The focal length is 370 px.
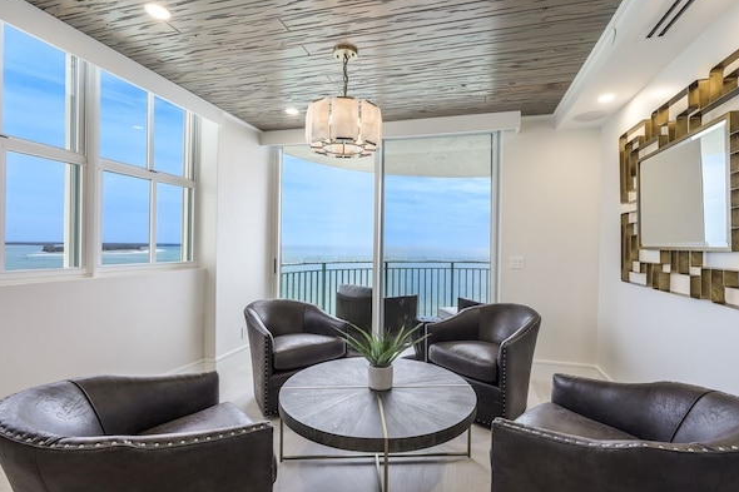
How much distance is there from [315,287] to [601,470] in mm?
3902

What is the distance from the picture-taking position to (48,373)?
237cm

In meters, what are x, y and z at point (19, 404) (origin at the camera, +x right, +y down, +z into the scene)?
(-1.16, 0.53, 1.24)

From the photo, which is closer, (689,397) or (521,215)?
(689,397)

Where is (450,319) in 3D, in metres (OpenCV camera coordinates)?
(0.69, 0.63, 3.15)

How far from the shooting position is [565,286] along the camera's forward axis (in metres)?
3.65

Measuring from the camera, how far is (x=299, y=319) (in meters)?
3.40

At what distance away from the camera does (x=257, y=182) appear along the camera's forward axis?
4.39 meters

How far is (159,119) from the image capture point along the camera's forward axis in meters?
3.48

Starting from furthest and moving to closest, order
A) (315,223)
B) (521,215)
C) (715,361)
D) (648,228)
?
(315,223) > (521,215) > (648,228) > (715,361)

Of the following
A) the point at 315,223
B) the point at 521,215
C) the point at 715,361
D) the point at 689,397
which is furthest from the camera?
the point at 315,223

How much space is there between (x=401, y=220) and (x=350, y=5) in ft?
7.97

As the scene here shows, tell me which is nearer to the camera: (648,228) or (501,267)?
(648,228)

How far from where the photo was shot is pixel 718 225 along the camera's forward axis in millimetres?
1754

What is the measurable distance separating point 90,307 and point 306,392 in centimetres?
178

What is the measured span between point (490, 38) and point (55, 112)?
2.96 m

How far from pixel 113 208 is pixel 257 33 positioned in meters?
1.81

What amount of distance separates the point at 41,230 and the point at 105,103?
43.1 inches

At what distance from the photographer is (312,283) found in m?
4.73

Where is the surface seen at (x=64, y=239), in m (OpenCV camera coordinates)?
(-2.16, -0.04, 2.67)

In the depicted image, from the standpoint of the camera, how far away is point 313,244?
463 cm

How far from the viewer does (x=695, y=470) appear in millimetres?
1020

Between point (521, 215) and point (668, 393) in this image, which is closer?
point (668, 393)
